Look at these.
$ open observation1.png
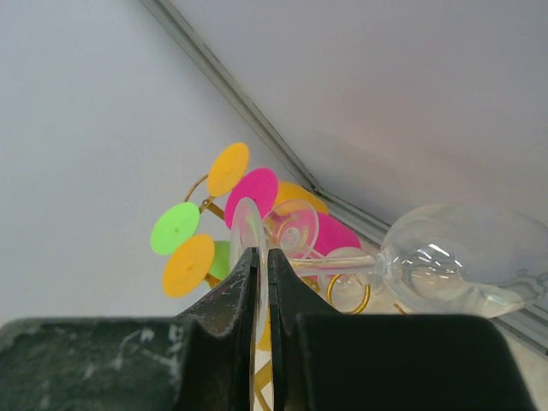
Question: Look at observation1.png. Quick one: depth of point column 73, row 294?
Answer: 671 mm

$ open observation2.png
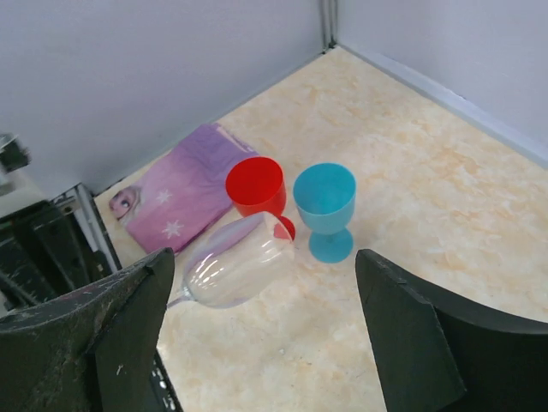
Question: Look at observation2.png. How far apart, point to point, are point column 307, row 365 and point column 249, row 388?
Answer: 90 mm

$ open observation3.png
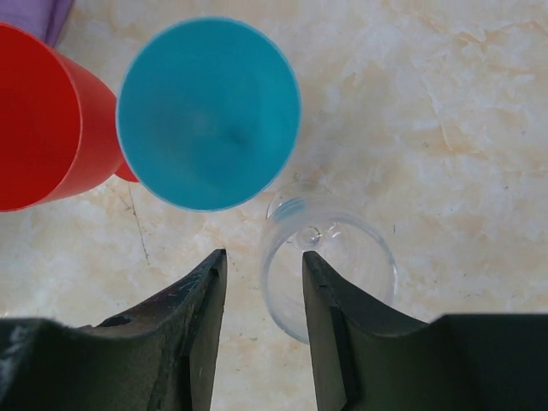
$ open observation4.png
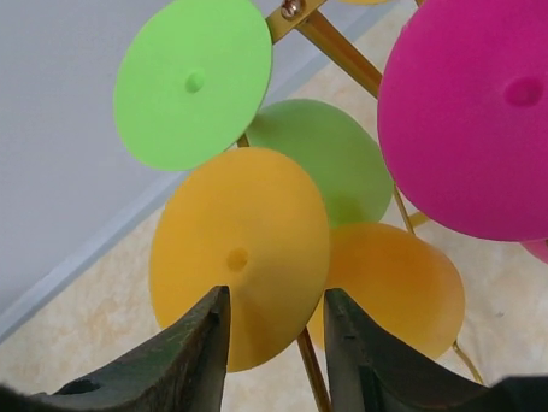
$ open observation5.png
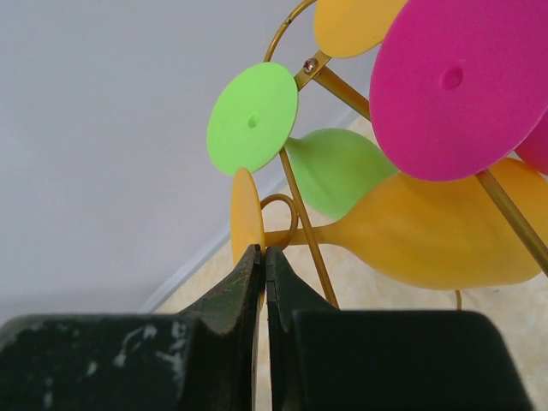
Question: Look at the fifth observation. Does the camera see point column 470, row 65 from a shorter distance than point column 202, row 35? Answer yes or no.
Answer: Yes

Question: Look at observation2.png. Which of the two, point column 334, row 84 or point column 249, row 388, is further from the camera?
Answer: Point column 334, row 84

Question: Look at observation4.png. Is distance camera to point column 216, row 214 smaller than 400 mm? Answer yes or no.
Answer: Yes

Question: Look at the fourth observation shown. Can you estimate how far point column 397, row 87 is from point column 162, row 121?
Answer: 98 mm

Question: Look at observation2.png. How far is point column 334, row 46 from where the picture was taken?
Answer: 896 mm

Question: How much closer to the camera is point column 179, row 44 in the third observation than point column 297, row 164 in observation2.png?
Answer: 527 mm

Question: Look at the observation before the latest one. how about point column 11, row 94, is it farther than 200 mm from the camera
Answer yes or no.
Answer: Yes

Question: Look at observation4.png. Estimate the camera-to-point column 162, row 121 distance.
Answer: 191 mm

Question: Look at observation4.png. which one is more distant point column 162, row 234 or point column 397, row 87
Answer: Point column 162, row 234

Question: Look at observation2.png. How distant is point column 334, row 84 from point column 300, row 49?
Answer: 182 mm

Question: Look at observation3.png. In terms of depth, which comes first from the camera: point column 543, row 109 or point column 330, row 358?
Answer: Point column 330, row 358

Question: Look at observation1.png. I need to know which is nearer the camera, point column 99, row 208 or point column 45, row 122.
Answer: Point column 45, row 122

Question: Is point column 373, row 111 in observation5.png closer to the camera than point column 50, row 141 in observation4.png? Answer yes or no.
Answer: Yes

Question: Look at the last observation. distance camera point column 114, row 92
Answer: 463 mm

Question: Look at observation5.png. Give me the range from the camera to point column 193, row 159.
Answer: 592 mm

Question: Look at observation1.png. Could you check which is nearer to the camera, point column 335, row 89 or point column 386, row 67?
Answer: Point column 386, row 67

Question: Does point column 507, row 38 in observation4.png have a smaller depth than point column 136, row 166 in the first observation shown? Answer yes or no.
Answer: Yes

